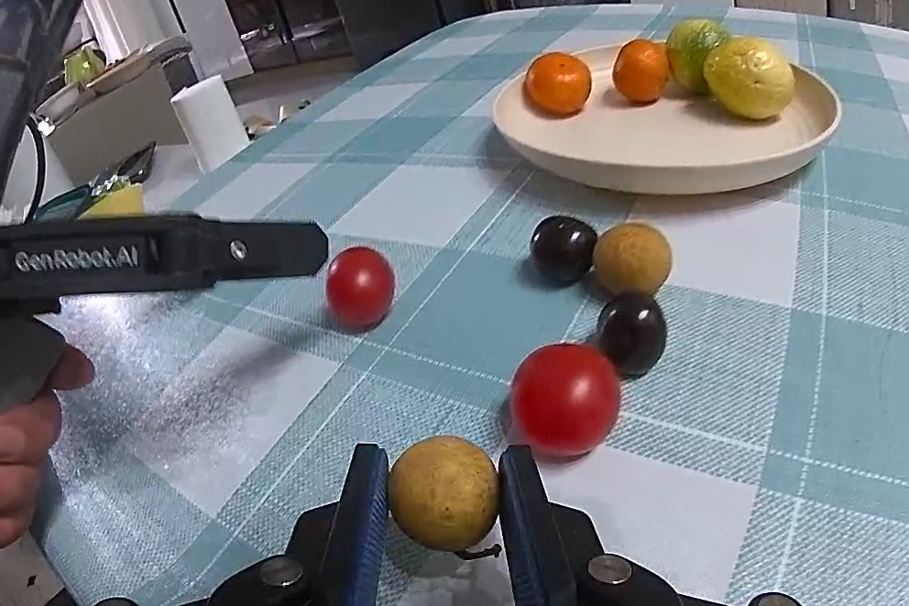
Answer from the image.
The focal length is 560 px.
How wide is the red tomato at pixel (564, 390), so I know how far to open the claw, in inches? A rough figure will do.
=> 1 inch.
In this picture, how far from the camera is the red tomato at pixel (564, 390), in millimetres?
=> 131 millimetres.
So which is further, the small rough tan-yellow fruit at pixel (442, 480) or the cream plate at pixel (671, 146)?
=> The cream plate.
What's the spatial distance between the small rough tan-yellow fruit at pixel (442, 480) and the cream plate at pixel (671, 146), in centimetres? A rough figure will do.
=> 22 centimetres.
